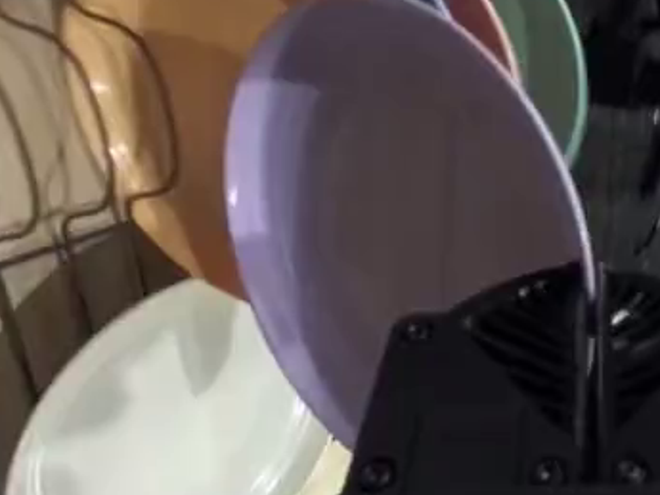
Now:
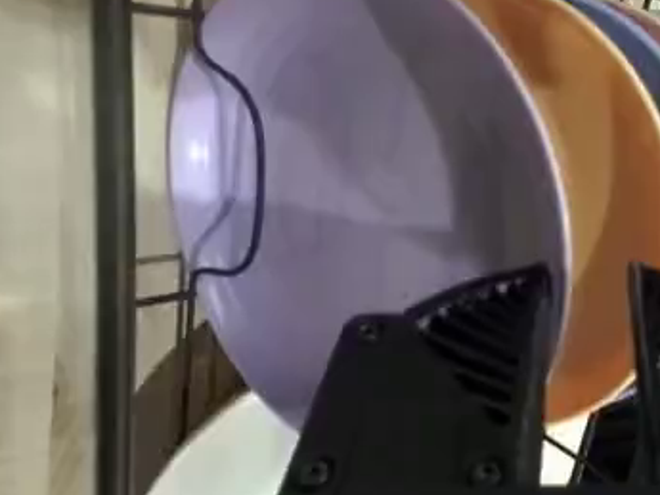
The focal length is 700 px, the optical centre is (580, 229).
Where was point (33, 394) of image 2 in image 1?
out of view
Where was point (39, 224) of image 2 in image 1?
out of view
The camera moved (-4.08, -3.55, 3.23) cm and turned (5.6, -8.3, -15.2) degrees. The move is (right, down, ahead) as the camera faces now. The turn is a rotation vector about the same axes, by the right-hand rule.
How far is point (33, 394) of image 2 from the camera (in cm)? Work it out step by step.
Match in image 1: out of view, so can't triangulate
Depth by eye ≈ 27.0 cm
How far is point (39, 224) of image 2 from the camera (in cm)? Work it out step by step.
Match in image 1: out of view, so can't triangulate
Depth by eye ≈ 25.0 cm
